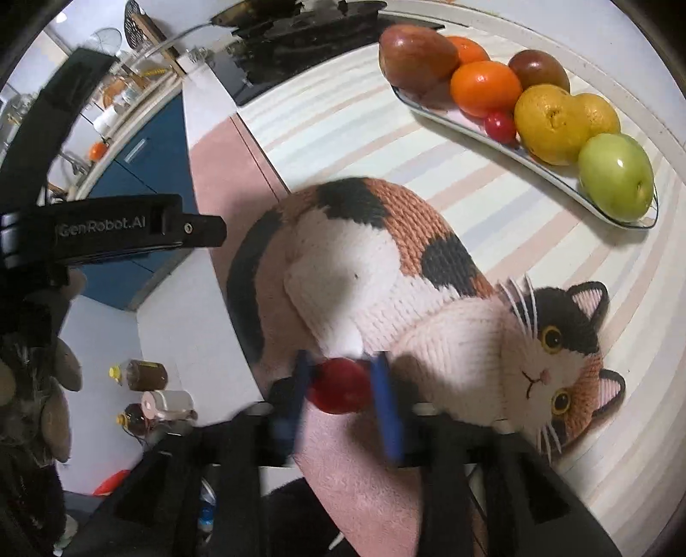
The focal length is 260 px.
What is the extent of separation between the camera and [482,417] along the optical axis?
0.385 ft

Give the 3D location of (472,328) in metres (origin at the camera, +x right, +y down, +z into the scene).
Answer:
(0.073, 0.021, 0.134)

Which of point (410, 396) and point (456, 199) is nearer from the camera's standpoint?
point (410, 396)

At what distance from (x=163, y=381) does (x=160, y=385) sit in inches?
1.21

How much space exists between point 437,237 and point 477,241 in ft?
0.086

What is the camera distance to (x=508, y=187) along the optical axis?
0.497ft

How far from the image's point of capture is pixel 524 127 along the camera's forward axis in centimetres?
12.1

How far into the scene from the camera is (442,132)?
0.593 ft

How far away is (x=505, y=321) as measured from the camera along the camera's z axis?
129 mm

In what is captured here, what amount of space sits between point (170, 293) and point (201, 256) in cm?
30.2

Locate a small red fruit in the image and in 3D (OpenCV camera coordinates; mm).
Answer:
[339, 386], at (-1, 42, 113)

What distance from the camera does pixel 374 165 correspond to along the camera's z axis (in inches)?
7.34

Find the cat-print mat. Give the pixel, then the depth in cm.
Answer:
(386, 274), 15.8 cm

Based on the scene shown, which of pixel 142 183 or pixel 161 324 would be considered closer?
pixel 142 183

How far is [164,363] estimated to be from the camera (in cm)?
117.5

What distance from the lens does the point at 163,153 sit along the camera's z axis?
0.781 m

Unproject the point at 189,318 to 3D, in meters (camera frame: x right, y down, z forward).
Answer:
(-0.778, 0.142, 1.199)

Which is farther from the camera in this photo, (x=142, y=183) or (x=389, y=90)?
(x=142, y=183)

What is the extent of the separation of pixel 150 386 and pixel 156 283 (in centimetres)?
63.1
